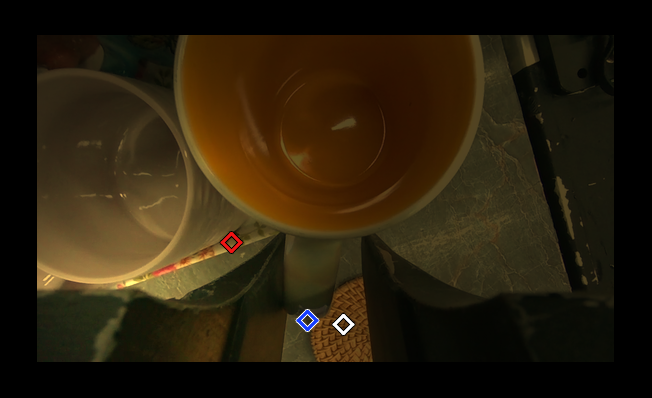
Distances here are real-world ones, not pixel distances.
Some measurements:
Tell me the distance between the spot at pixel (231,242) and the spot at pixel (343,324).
Close to 10.1cm.

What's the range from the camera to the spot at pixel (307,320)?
Its depth is about 22.0cm.

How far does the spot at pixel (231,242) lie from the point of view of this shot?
Maybe 20.4cm.

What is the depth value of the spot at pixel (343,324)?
That's 21.3cm.

